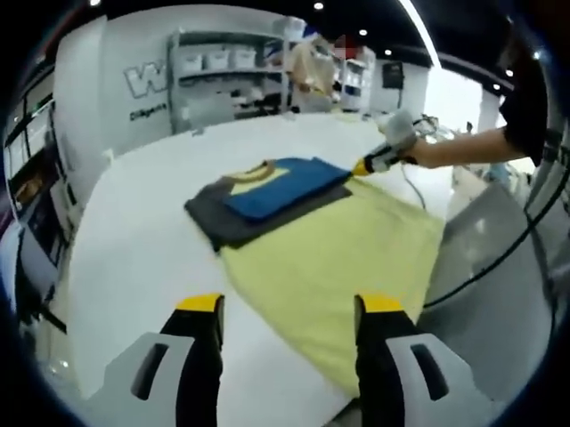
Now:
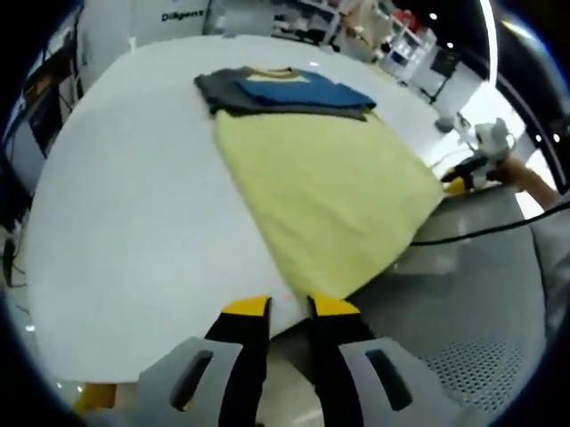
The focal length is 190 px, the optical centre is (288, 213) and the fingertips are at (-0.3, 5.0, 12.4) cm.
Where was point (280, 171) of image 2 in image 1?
[297, 295]
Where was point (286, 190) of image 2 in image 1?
[309, 312]
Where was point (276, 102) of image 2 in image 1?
[268, 216]
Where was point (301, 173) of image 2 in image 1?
[315, 288]
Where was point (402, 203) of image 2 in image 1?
[409, 268]
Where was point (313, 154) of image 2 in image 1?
[318, 263]
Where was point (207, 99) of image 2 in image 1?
[206, 233]
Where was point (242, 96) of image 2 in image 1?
[237, 221]
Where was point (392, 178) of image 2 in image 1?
[393, 247]
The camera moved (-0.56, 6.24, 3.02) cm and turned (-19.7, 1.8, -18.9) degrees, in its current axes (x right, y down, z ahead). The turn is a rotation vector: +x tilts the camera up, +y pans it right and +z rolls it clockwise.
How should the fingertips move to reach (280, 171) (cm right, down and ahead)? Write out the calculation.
Same point in image 1: (297, 295)
Lens distortion: too large to triangulate
Depth by eye ≈ 18.9 cm
Right of the camera ≈ -0.9 cm
Down from the camera ≈ -4.3 cm
Offset = (right, down, depth) − fingertips = (-0.9, -4.3, 18.9) − (-0.3, 5.0, 12.4) = (-0.6, -9.3, 6.5) cm
Between the fingers? no
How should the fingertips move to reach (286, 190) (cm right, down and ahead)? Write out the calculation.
Same point in image 1: (309, 312)
Lens distortion: too large to triangulate
Depth by eye ≈ 17.9 cm
Right of the camera = (x − centre x) × depth / focal length = (286 − 288) × 17.9 / 190 = -0.2 cm
Down from the camera = (y − centre y) × depth / focal length = (190 − 213) × 17.9 / 190 = -2.2 cm
Offset = (right, down, depth) − fingertips = (-0.2, -2.2, 17.9) − (-0.3, 5.0, 12.4) = (0.1, -7.2, 5.5) cm
Between the fingers? no
